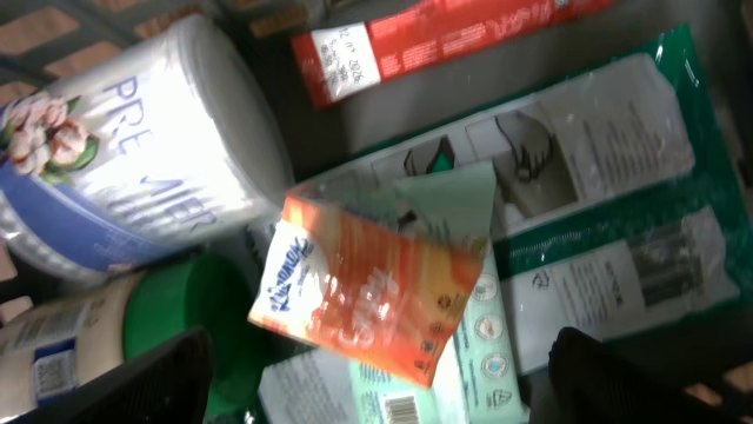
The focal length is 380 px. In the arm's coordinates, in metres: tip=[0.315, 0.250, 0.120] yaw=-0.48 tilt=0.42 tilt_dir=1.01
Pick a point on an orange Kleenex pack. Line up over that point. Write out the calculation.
Orange Kleenex pack: pixel (365, 292)
Spot straight below the gripper: (372, 305)
Gap right in the image ≈ -0.003 m
Gap up in the image ≈ 0.004 m
Image right, in the arm's axes = (cos(yaw), sin(yaw)) = (cos(-0.48), sin(-0.48)) = (0.887, -0.462)
Image up, in the arm's axes = (-sin(yaw), cos(yaw)) = (0.462, 0.887)
Move = gap right × image right + gap up × image up = -0.003 × (0.887, -0.462) + 0.004 × (0.462, 0.887) = (-0.001, 0.005) m
Goal = tip + move = (0.315, 0.250) + (-0.001, 0.005) = (0.314, 0.255) m
Length of the move = √((-0.001)² + 0.005²) = 0.005 m
Lined up to begin with (within 0.02 m)? 0.005 < 0.02, so yes
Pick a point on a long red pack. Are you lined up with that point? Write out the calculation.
Long red pack: pixel (351, 57)
Spot straight below the gripper: (372, 305)
Gap right in the image ≈ -0.011 m
Gap up in the image ≈ 0.103 m
Image right, in the arm's axes = (cos(yaw), sin(yaw)) = (cos(-0.48), sin(-0.48)) = (0.887, -0.462)
Image up, in the arm's axes = (-sin(yaw), cos(yaw)) = (0.462, 0.887)
Move = gap right × image right + gap up × image up = -0.011 × (0.887, -0.462) + 0.103 × (0.462, 0.887) = (0.038, 0.096) m
Goal = tip + move = (0.315, 0.250) + (0.038, 0.096) = (0.353, 0.346) m
Length of the move = √(0.038² + 0.096²) = 0.103 m
Lined up (within 0.02 m)? 0.103 ≥ 0.02, so no
